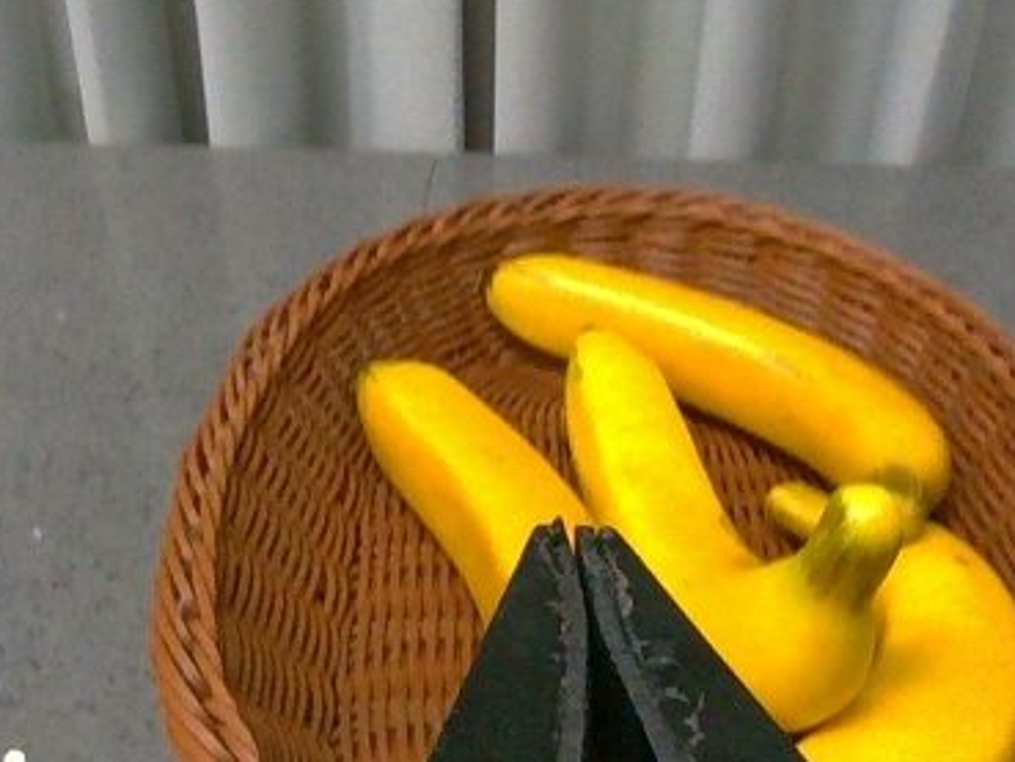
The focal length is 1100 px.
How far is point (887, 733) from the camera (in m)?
0.246
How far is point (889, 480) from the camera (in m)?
0.319
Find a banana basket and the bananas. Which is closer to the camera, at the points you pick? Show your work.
Banana basket: at (226, 647), depth ≈ 26.3 cm
Bananas: at (733, 358), depth ≈ 38.3 cm
Compare the depths: 26.3 < 38.3
Closer: banana basket
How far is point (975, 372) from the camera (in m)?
0.354
